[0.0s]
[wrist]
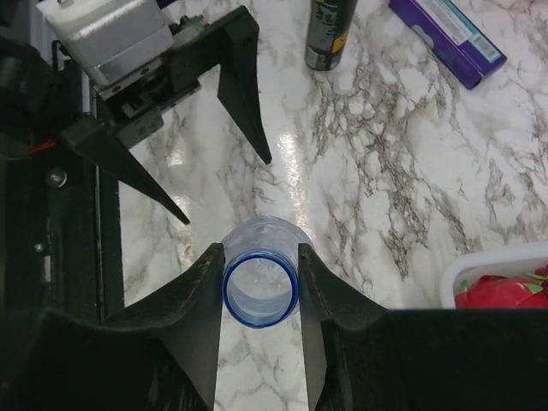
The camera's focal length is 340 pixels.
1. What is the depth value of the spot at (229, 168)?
That's 19.1 inches.
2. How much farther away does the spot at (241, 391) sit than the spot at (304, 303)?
I'd say 12.4 inches.
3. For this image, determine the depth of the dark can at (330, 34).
Maybe 16.7 inches.
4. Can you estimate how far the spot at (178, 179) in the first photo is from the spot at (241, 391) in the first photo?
Approximately 11.7 inches.
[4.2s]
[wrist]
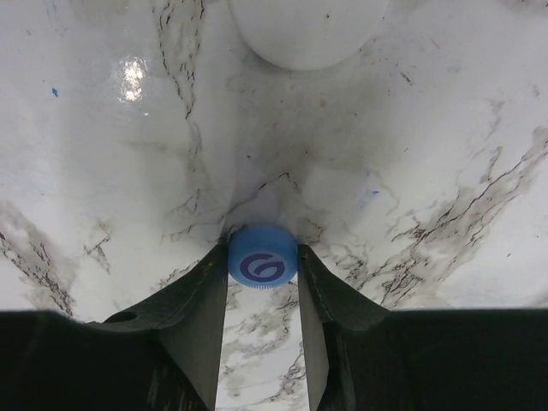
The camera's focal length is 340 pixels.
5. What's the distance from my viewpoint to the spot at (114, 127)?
Its depth is about 4.4 inches.
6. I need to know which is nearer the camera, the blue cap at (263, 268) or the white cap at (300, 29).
Closer: the white cap
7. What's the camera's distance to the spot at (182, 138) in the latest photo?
Its depth is about 4.5 inches.
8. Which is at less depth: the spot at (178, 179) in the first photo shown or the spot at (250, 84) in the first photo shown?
The spot at (250, 84) in the first photo shown is nearer the lens.
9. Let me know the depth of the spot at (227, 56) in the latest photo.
Approximately 3.8 inches.
